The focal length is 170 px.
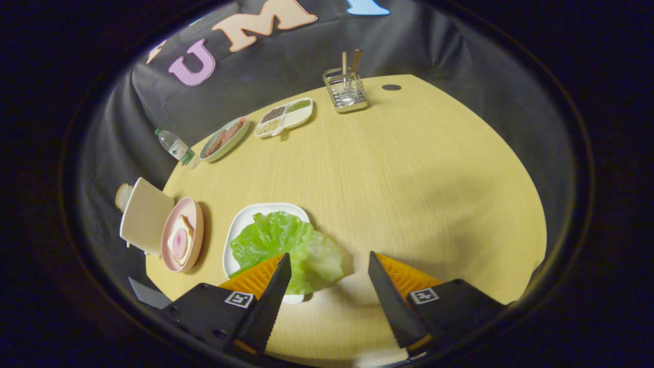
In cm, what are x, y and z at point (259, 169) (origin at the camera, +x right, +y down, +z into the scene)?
(-14.5, -4.8, 31.2)

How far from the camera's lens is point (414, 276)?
0.091m

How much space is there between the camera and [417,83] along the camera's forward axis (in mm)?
381

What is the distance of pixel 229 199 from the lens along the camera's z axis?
0.290m

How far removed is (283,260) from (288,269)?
0.013 m

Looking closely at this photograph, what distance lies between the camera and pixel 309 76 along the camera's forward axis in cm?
53.8

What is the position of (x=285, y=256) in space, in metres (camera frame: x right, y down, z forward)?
(-0.040, 0.066, 0.131)

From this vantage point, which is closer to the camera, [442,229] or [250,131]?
[442,229]

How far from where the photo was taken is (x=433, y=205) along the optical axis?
0.167m

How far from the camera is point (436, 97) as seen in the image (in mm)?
306

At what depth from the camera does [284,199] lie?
9.52 inches

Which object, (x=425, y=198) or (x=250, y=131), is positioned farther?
(x=250, y=131)

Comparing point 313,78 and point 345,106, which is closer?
point 345,106

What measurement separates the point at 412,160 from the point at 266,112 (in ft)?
1.848

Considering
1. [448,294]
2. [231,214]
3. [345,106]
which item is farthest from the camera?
[345,106]

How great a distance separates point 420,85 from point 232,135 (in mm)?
627

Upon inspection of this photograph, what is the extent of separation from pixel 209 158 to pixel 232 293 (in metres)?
0.480

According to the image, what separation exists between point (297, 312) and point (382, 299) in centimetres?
11.0

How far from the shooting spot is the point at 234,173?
1.116 feet

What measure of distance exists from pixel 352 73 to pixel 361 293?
1.345ft

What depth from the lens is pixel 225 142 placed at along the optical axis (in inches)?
17.09

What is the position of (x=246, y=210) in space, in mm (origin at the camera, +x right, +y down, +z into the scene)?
(-135, 36, 240)

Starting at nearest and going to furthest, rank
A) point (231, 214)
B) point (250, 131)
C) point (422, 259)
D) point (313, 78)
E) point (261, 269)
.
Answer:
point (261, 269)
point (422, 259)
point (231, 214)
point (250, 131)
point (313, 78)
